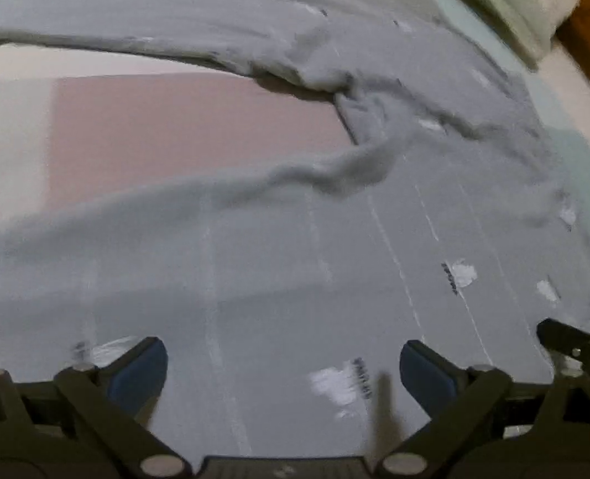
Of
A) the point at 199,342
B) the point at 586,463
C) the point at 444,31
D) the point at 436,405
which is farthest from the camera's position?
the point at 444,31

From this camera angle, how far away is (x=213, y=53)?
0.231 meters

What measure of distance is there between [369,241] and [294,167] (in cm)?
5.4

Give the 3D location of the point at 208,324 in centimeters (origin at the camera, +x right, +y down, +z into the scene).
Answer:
(-3.4, 3.4, 15.9)

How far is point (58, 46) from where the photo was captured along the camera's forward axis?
19.7 centimetres

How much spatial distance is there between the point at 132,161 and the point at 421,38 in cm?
30.9

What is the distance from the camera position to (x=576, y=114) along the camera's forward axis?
0.490 m

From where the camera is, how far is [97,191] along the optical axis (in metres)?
0.166

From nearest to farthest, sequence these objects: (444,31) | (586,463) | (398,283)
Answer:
(586,463), (398,283), (444,31)

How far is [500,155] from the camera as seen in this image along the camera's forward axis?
0.992 feet

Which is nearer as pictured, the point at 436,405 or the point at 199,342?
the point at 436,405

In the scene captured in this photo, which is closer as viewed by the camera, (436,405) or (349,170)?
(436,405)

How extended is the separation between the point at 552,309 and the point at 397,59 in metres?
0.230

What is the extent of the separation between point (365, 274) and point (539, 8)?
536 mm

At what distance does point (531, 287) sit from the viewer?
0.827ft

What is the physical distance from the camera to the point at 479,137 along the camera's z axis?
29.7 cm

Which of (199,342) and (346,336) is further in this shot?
(346,336)

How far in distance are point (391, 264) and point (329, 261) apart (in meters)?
0.036

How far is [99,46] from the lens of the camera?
0.207 m

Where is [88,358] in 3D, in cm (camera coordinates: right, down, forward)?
(-7.5, 4.3, 13.4)

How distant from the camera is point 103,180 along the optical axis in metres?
0.170

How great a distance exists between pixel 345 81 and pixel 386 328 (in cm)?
15.2

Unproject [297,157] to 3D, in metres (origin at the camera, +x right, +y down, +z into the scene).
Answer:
(0.001, -0.043, 0.215)
